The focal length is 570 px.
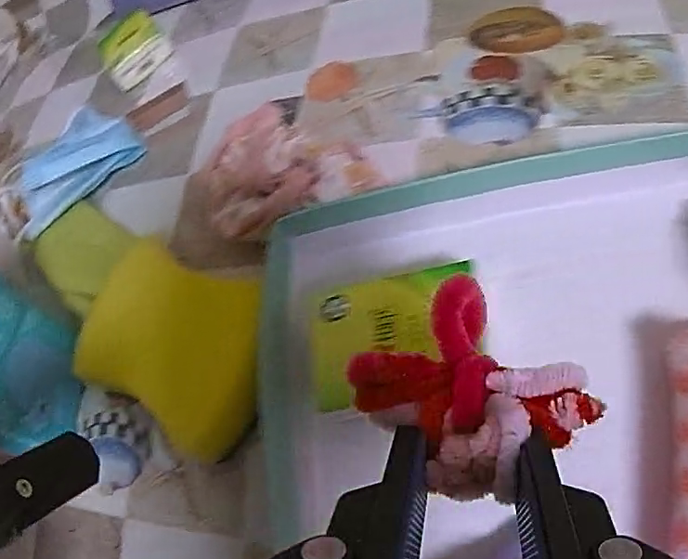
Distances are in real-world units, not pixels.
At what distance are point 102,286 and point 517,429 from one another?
231mm

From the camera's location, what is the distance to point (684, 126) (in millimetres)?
218

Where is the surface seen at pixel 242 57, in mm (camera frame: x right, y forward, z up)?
(-69, 343, 141)

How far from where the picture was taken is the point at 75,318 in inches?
11.15

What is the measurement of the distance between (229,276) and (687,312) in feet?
0.657

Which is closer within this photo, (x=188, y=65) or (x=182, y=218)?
(x=182, y=218)

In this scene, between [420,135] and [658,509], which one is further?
[420,135]

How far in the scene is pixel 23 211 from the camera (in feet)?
1.040

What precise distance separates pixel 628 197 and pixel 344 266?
0.123 m

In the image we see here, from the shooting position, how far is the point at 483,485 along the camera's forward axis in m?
0.109

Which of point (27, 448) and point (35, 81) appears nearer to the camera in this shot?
point (27, 448)

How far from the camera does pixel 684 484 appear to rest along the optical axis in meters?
0.144

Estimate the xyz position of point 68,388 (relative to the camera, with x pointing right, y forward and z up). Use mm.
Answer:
(-142, 261, -53)

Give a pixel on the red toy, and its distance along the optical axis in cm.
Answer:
(454, 370), 11.9 cm

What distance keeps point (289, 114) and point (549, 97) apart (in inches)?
5.41

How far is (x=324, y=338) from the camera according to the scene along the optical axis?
0.205 m

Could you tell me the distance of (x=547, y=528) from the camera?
0.078 m

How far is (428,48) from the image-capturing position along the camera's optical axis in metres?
0.290
